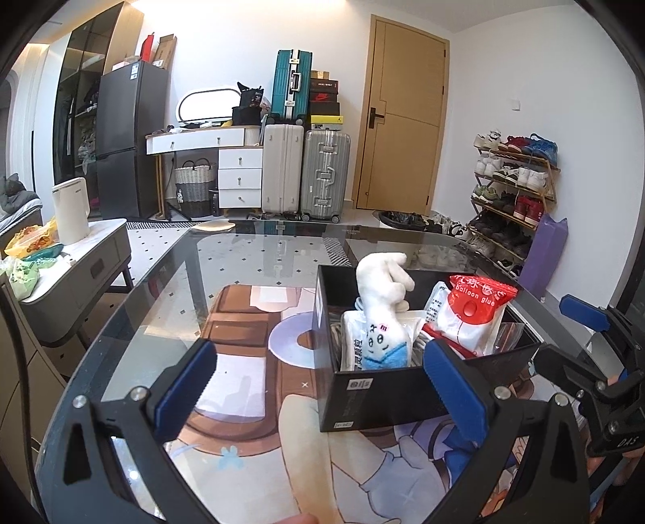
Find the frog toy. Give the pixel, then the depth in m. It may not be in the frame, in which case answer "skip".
skip
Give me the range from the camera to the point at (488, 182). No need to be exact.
1.54m
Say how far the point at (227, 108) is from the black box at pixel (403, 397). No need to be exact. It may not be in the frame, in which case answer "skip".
2.36m
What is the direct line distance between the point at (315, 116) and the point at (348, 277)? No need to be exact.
1.88m
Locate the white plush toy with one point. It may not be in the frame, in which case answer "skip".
(381, 298)
